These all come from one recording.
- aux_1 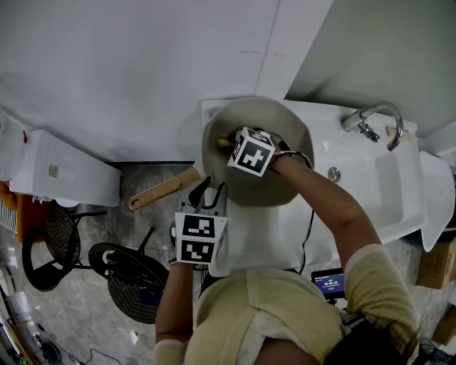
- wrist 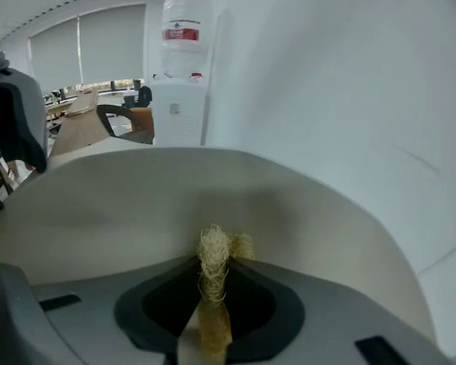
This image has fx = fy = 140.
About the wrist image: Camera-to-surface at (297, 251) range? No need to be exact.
About 0.12 metres.
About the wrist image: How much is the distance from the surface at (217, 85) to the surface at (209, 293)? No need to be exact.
About 0.72 metres.
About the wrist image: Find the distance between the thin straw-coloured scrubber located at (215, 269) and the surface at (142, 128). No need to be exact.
About 1.33 metres.
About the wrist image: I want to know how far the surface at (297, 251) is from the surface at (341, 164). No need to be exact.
About 0.11 metres.
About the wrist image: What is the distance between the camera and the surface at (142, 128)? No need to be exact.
About 1.07 metres.
